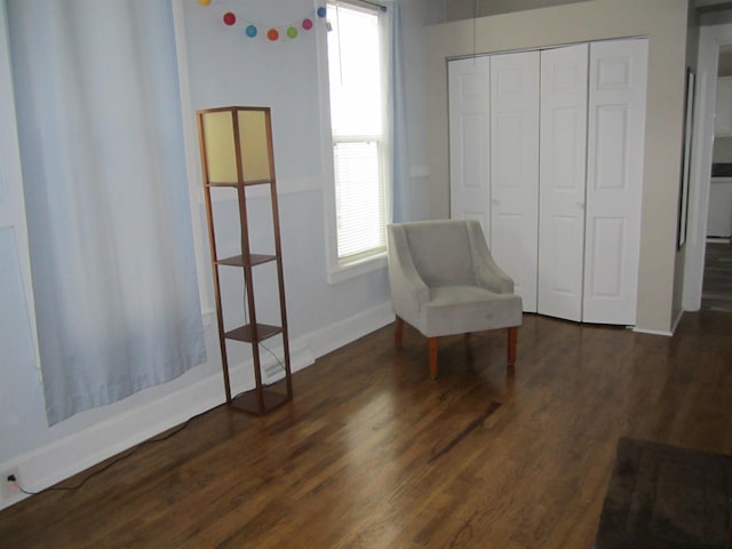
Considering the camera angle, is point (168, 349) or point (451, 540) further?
point (168, 349)

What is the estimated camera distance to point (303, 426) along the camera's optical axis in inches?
121

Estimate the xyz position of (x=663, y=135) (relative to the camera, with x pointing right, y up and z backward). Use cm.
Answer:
(192, 90, -402)

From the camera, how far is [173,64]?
288cm

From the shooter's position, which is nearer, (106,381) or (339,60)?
(106,381)

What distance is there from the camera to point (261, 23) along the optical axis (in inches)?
134

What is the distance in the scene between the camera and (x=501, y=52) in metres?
4.53

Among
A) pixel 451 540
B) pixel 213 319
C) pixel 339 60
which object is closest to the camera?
pixel 451 540

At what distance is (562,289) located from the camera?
461 centimetres

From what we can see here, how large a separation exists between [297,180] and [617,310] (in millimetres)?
2425

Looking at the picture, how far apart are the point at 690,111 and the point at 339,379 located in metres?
3.00

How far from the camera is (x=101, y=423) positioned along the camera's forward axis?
2.81m

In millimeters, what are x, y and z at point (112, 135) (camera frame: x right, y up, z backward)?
(-1074, 589, -2646)

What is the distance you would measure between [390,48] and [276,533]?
333 centimetres

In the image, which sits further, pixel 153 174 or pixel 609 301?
pixel 609 301

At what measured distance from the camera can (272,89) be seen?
11.6 feet

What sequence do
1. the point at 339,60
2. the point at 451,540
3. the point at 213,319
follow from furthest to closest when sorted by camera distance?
the point at 339,60 → the point at 213,319 → the point at 451,540

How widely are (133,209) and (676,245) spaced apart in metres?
3.41

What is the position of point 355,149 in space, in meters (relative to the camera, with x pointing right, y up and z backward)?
(-0.08, 0.87, -4.31)

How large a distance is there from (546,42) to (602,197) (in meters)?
1.14

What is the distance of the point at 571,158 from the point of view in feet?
14.4

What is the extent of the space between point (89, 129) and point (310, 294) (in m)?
1.77

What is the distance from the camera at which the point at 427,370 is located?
12.4ft
